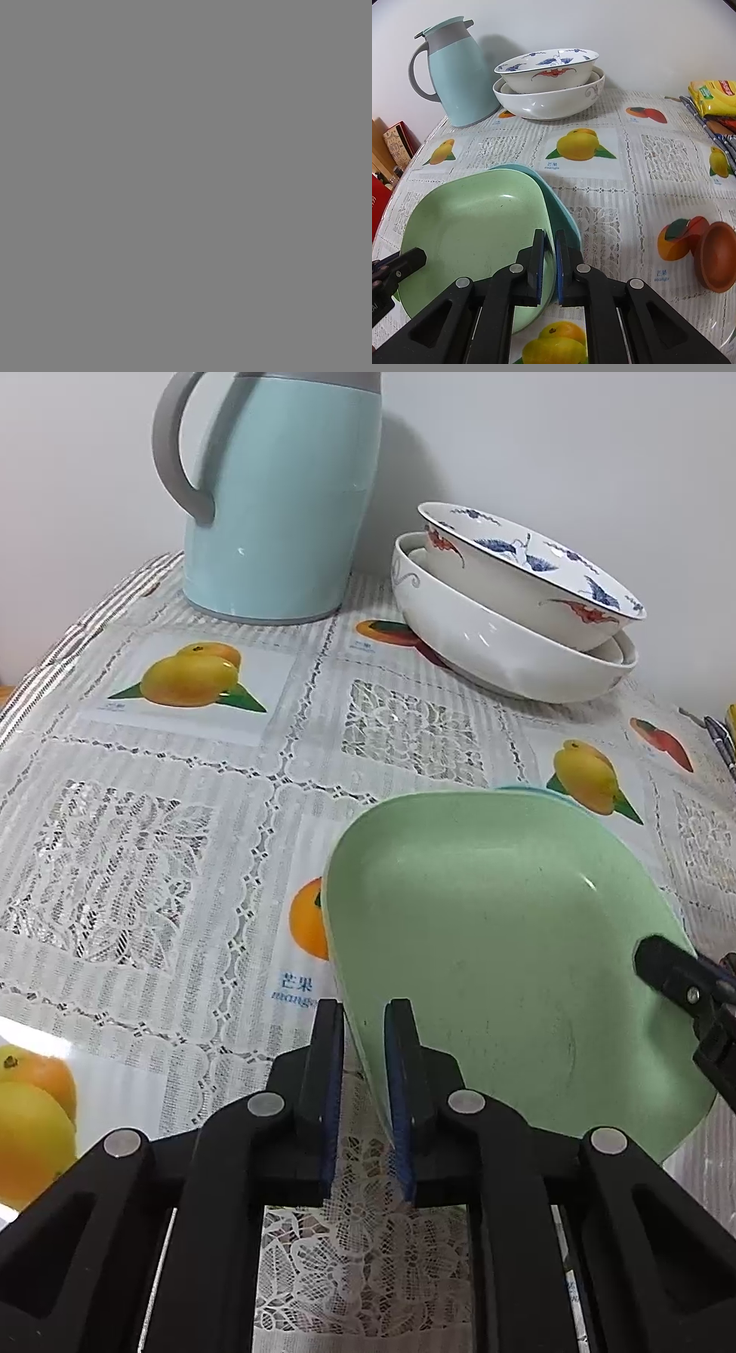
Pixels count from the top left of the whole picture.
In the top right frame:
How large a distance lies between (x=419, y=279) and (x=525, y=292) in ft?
0.42

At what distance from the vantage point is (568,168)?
205 mm

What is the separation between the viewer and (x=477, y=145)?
0.26 metres

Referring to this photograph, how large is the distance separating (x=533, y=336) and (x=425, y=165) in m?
0.32

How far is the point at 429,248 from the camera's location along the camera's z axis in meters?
0.13

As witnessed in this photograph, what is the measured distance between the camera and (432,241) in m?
0.14

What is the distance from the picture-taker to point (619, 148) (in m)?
0.22

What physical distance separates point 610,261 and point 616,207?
0.187 ft

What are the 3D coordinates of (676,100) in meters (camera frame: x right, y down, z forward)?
(0.308, -0.211, 0.318)

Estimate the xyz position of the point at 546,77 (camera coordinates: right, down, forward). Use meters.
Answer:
(-0.009, -0.143, 0.204)

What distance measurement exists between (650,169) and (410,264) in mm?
274

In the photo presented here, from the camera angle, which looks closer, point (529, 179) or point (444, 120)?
point (529, 179)

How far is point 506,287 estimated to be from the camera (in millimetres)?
59

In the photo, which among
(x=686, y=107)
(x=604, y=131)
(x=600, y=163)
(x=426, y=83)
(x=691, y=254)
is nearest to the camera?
(x=691, y=254)

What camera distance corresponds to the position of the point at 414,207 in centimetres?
20.1

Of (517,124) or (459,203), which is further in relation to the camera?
(517,124)

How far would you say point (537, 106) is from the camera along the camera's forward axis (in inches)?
8.78
